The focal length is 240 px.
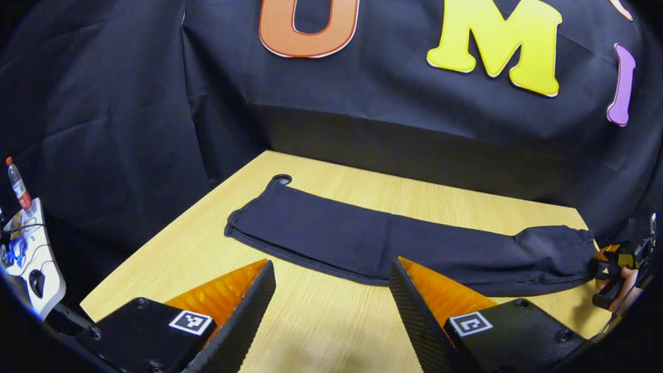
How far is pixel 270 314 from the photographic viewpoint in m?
0.293

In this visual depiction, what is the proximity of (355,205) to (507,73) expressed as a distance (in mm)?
514

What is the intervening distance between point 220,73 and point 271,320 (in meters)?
0.701

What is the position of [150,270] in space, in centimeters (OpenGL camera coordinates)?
(-32.0, -17.7, -30.9)

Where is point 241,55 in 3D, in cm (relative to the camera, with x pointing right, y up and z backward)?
(-25.2, 40.0, -52.8)

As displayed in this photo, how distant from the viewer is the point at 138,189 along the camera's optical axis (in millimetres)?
613

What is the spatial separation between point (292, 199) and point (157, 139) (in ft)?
1.728

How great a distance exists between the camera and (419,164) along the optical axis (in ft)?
2.023

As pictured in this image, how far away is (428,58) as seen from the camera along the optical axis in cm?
42.8

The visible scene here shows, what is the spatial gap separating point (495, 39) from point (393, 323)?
0.666m

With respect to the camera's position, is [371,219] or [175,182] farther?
[175,182]

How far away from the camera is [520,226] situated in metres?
0.495

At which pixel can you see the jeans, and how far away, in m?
[386,243], 0.426 m

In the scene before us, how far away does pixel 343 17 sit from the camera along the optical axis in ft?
1.384

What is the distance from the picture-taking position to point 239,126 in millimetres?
715

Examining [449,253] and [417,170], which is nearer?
[449,253]

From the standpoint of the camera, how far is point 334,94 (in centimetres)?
54.0
